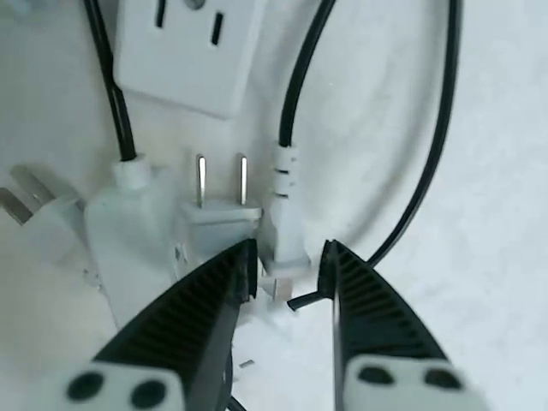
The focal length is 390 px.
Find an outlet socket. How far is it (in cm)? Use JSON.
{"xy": [189, 48], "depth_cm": 8.4}
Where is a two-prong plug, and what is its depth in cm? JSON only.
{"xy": [219, 209], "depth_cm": 11.9}
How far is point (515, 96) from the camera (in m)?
0.106
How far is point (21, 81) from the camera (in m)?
0.111
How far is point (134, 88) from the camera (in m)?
0.090
